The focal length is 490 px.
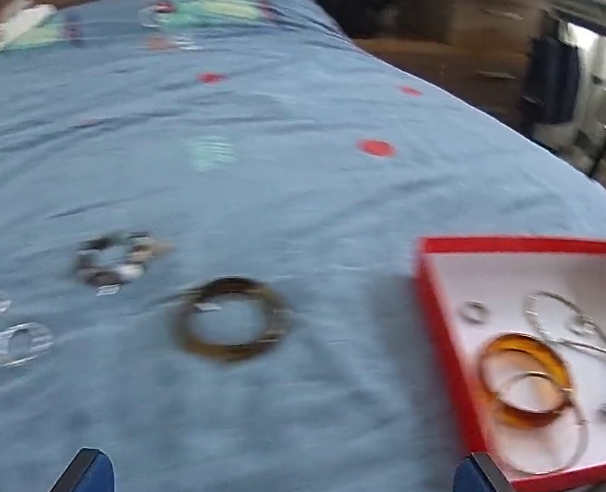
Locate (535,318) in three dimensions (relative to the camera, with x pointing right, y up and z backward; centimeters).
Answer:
(18.7, -5.2, -35.5)

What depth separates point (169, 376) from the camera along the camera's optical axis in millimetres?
291

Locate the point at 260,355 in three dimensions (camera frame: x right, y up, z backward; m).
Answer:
(-0.027, -0.070, -0.307)

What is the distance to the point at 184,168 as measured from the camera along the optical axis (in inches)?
20.71

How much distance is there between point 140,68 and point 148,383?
790 mm

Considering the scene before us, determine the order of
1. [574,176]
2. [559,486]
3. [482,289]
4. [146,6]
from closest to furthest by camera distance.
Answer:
[559,486], [482,289], [574,176], [146,6]

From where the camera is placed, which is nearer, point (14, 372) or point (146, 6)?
point (14, 372)

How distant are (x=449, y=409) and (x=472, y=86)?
5.845ft

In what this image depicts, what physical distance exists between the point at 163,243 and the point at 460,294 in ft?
0.819

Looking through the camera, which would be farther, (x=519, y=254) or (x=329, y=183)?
(x=329, y=183)

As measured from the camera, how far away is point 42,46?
43.93 inches

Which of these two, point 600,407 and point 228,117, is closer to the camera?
point 600,407

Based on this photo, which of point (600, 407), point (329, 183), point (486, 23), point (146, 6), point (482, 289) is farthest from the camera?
point (486, 23)

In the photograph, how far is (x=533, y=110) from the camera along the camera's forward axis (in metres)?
1.658

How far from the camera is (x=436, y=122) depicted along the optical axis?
0.698m

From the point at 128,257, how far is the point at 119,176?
16.4 centimetres

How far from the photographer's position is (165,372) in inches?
11.58

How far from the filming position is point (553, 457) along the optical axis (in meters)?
0.256

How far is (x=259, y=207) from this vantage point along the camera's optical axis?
46.1cm

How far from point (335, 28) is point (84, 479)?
4.908ft

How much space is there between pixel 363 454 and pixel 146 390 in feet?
0.459

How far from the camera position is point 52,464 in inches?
9.32

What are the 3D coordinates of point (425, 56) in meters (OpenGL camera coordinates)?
(0.453, 0.715, -1.669)
